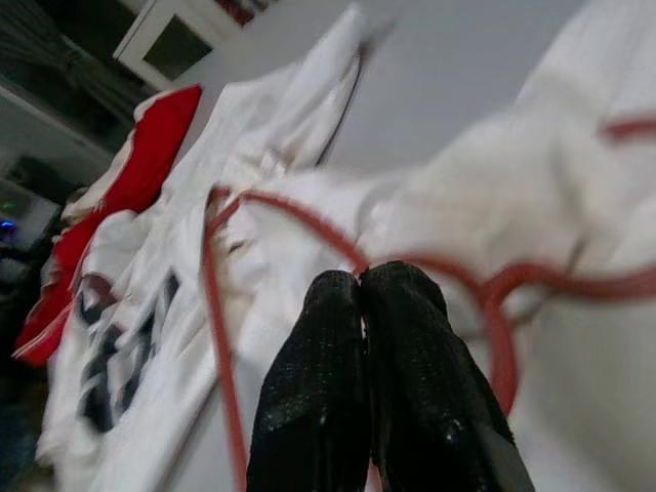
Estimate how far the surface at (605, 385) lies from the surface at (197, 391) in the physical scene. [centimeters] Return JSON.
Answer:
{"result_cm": 21.9}
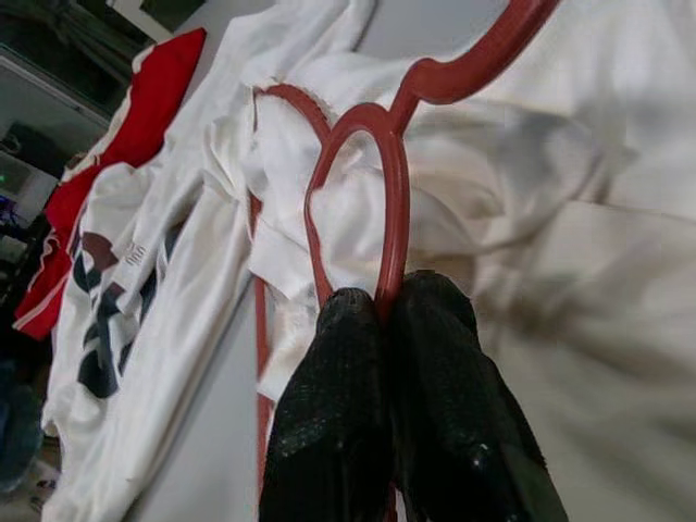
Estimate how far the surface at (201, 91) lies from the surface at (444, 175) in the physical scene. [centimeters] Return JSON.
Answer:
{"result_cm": 50.7}
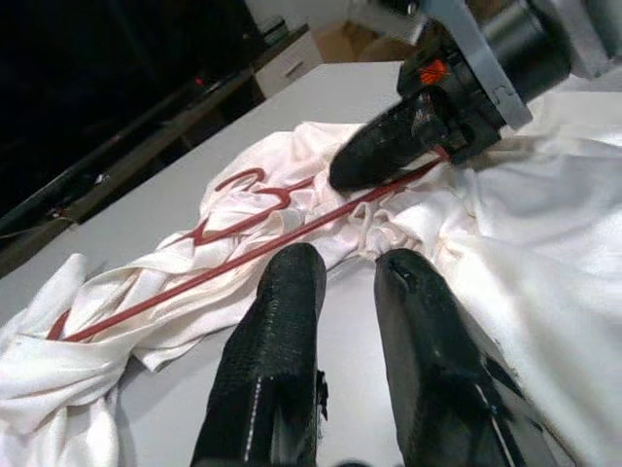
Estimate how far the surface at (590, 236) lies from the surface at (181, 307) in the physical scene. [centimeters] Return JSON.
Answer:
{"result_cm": 24.4}
